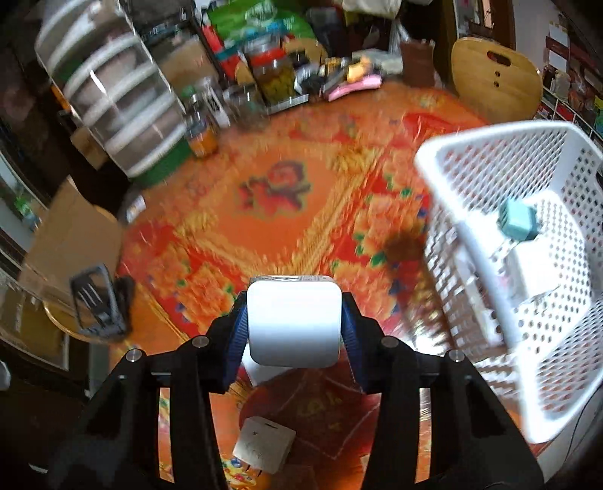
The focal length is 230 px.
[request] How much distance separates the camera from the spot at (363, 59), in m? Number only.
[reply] 0.475
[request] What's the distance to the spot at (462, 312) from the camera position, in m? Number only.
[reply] 0.136
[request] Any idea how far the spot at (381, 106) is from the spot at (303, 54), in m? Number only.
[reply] 0.329
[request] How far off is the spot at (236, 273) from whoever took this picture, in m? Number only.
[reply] 0.293
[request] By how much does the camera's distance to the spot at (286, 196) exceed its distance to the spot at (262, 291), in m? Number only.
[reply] 0.235
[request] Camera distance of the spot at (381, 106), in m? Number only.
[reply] 0.408
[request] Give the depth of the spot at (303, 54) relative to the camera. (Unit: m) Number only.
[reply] 0.528
